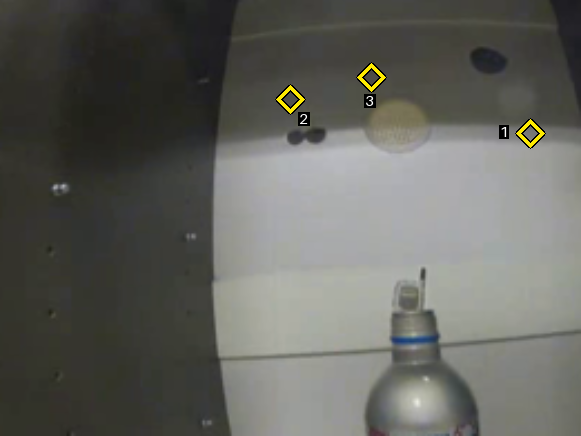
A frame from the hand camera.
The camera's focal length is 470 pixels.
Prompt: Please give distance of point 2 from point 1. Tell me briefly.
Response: Around 22.5 cm.

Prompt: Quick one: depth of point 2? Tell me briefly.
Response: I'd say 42.7 cm.

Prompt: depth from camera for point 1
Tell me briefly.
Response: It's about 37.1 cm away.

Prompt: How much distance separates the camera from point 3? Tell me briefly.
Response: 41.8 cm.

